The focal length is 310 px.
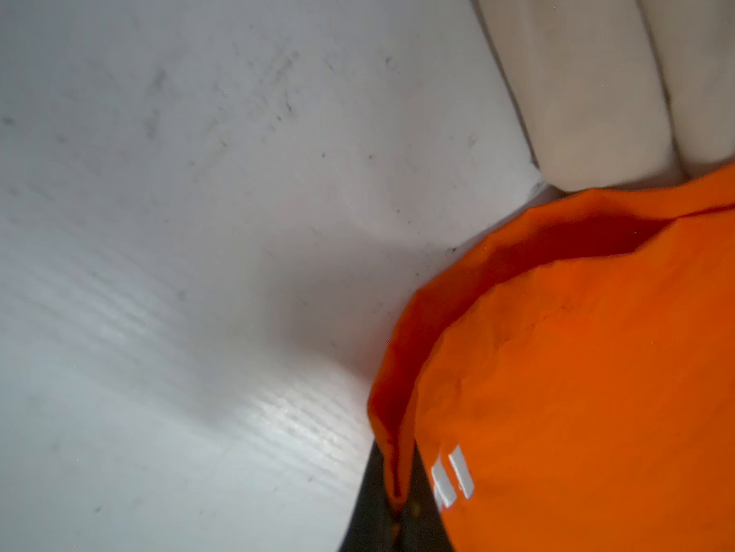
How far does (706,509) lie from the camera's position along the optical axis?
0.186 m

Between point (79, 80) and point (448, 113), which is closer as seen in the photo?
point (79, 80)

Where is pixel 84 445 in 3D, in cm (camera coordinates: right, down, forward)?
(-8.1, 4.6, 9.8)

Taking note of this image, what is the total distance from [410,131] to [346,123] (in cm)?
2.2

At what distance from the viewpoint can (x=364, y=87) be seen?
94 mm

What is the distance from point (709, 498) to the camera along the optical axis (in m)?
0.182

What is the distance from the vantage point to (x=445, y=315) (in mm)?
115

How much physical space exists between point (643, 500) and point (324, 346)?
0.701 feet

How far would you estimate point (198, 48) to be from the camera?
0.082 m

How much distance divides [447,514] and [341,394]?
71mm

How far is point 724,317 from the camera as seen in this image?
133 mm

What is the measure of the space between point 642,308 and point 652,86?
0.081 metres

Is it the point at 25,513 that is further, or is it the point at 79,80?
the point at 25,513

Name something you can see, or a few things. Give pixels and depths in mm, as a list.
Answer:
- white logo [462,473]: 129 mm

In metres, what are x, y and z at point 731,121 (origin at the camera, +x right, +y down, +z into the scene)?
(0.118, -0.047, 0.090)

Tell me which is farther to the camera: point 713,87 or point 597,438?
point 597,438

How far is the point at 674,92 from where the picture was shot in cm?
8.7

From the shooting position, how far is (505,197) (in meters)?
0.115
